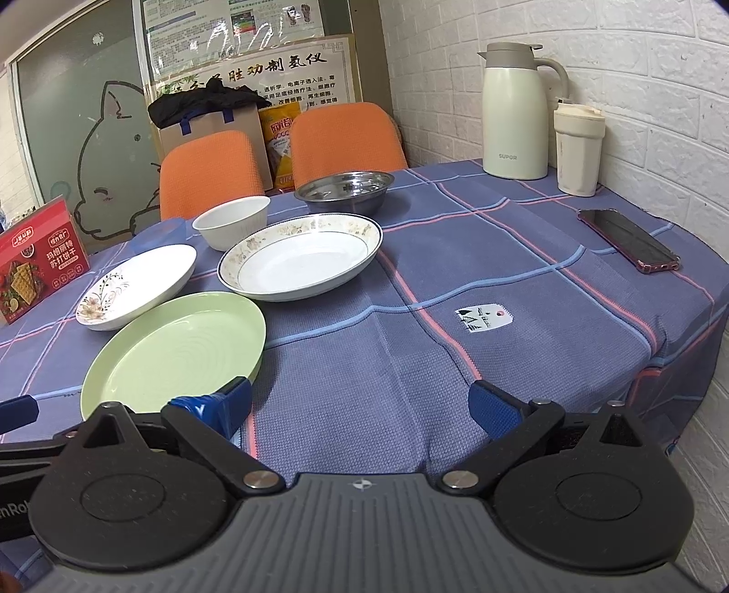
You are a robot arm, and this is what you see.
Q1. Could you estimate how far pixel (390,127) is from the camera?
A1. 104.8 centimetres.

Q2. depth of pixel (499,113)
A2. 50.6 centimetres.

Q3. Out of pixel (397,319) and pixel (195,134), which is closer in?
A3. Pixel (397,319).

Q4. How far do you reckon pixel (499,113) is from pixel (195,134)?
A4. 112.6 centimetres.

